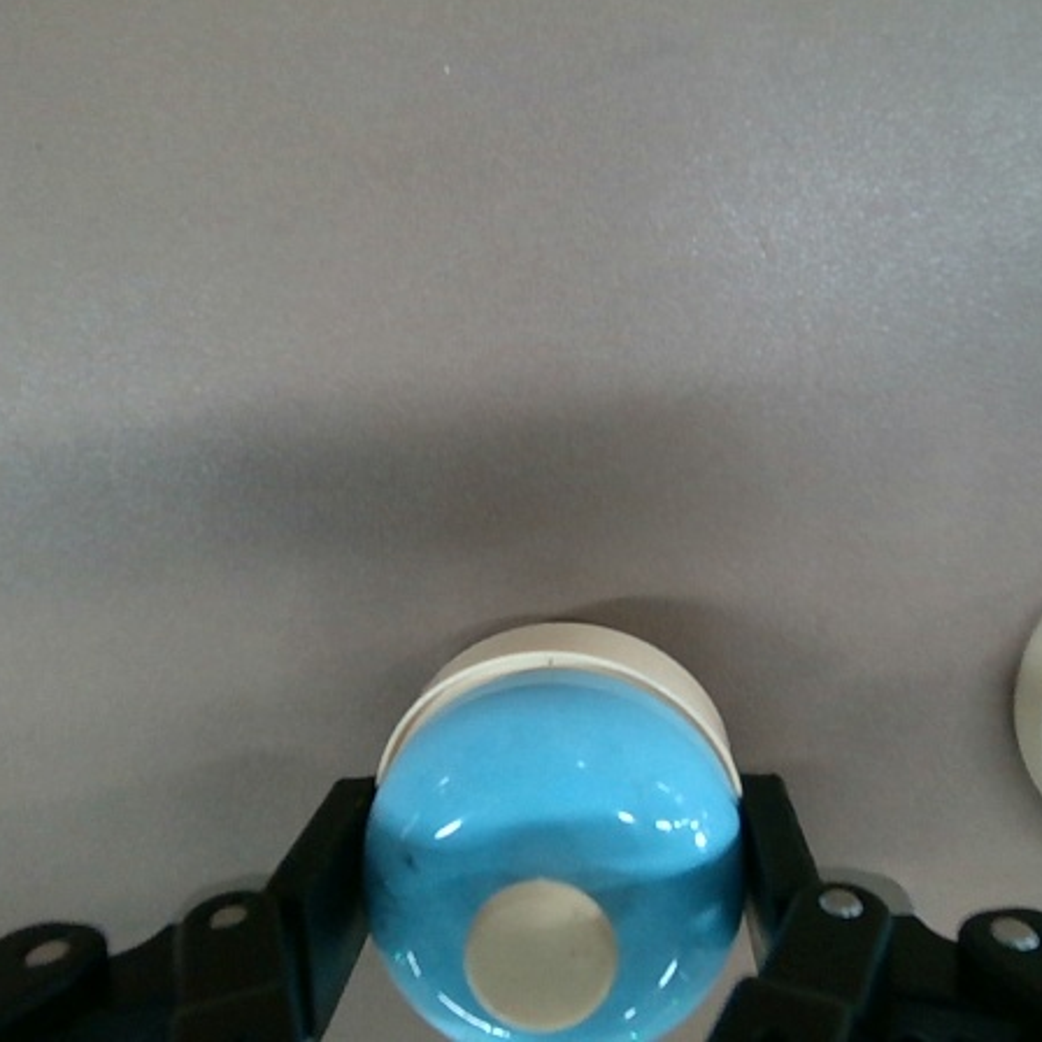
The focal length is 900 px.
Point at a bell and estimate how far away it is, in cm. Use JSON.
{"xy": [554, 824], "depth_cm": 11.9}
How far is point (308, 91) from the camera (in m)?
0.159
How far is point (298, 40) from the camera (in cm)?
15.8
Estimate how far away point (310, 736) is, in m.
0.175
